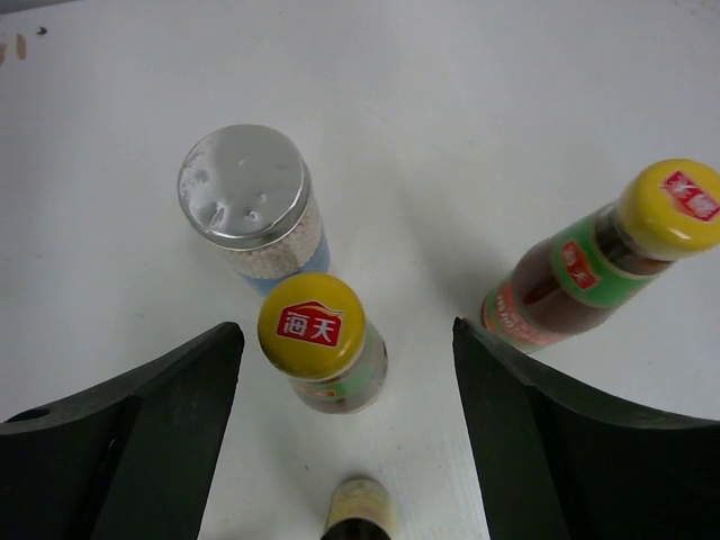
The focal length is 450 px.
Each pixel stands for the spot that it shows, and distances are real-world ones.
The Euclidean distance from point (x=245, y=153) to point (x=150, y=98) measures 25.5 cm.
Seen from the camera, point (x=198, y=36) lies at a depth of 40.5 cm.
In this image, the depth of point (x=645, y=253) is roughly 15.3 cm.
